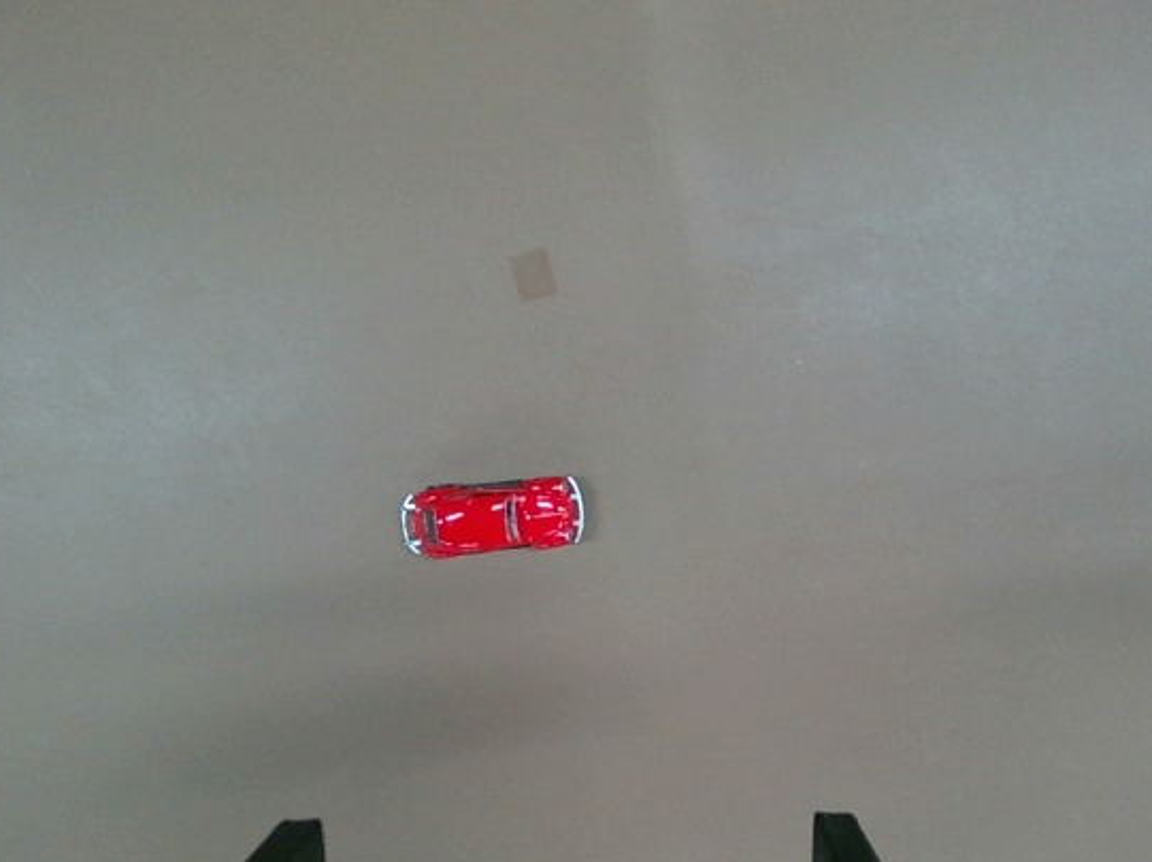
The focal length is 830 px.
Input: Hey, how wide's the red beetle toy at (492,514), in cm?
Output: 4.2 cm.
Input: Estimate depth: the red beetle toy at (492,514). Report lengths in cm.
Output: 52.1 cm.
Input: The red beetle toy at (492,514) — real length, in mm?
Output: 119 mm.
